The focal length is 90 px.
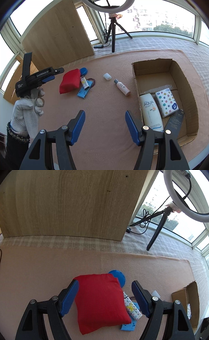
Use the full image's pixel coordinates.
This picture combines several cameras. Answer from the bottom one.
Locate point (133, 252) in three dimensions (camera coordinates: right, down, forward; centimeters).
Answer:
(9.6, -0.9, 27.6)

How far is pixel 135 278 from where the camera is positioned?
22.2 centimetres

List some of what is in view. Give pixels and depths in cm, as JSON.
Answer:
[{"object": "red pouch", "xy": [100, 303], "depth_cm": 13.4}, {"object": "pink mat", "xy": [49, 267], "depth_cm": 18.5}]

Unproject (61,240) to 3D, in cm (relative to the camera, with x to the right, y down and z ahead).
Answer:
(-13.2, -4.5, 23.5)

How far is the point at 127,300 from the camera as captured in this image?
16.9 cm

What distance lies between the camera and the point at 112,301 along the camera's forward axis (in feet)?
0.464

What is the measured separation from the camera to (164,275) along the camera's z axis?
0.827 feet

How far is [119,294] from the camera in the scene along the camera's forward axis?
15.5cm

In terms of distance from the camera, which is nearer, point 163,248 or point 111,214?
point 111,214

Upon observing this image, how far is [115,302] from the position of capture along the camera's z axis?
14.1cm

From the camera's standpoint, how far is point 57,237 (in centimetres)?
23.7

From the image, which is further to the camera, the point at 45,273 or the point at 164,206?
the point at 164,206

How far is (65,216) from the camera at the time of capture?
19.5 centimetres

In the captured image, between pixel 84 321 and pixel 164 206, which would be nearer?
pixel 84 321

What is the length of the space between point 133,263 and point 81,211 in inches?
8.22

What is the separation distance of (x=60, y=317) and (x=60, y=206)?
225mm

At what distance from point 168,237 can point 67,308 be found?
60.4cm

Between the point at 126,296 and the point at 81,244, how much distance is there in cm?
18.4
